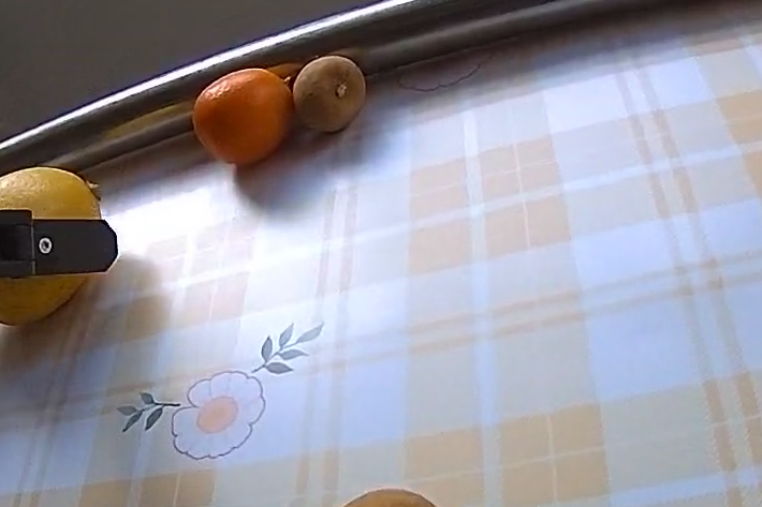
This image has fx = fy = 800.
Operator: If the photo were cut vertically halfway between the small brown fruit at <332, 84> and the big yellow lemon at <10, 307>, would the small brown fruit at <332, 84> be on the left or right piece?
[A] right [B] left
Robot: A
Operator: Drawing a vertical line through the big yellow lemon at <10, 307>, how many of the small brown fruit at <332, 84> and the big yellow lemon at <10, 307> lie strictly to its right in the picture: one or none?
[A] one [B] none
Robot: A
